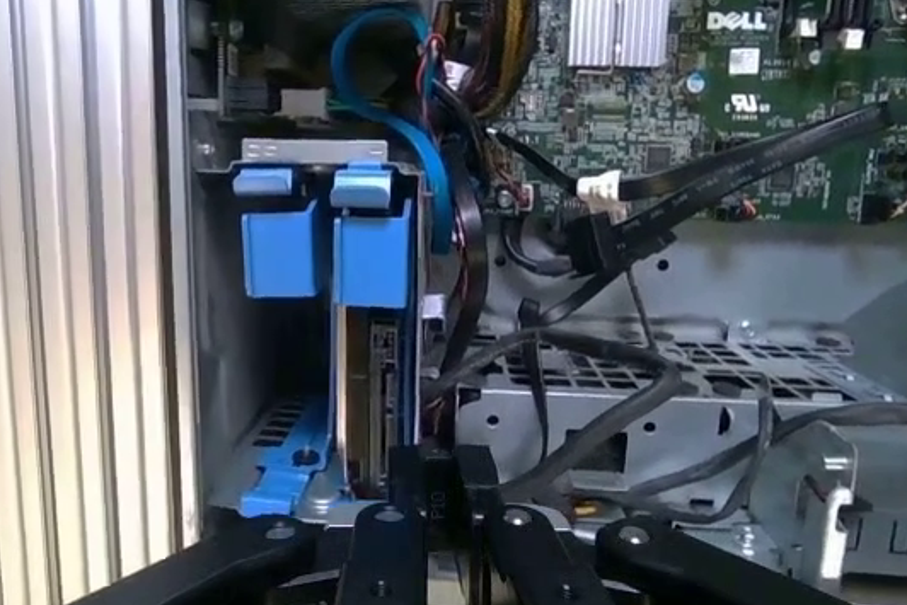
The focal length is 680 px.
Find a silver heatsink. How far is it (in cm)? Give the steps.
Location: (619, 7)
Endpoints: (570, 18), (669, 18)
Size in the image = 669 − 570 = 99 px
Actual size ≈ 4.4 cm
Distance = focal length × actual size ÷ size in the image = 680 × 4.4 ÷ 99 = 30.2 cm
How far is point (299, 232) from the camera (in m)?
0.204
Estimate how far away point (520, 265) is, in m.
0.331
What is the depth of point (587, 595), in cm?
8.5
